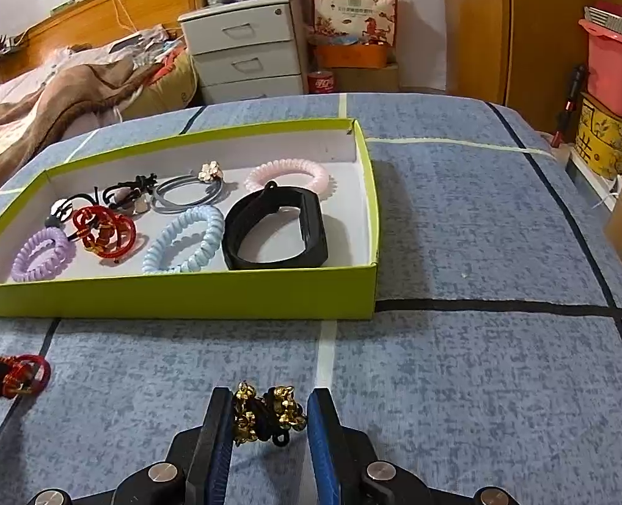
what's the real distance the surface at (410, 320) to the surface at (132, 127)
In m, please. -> About 0.388m apart.
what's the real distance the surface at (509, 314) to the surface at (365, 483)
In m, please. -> About 0.121m apart.
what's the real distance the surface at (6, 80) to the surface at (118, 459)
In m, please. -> About 2.571m apart.
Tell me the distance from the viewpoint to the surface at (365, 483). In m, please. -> Roughly 0.070m from the viewpoint.
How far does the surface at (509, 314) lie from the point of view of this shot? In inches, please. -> The surface at (509, 314) sits about 6.2in away.
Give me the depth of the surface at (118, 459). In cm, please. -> 12.0cm or so.
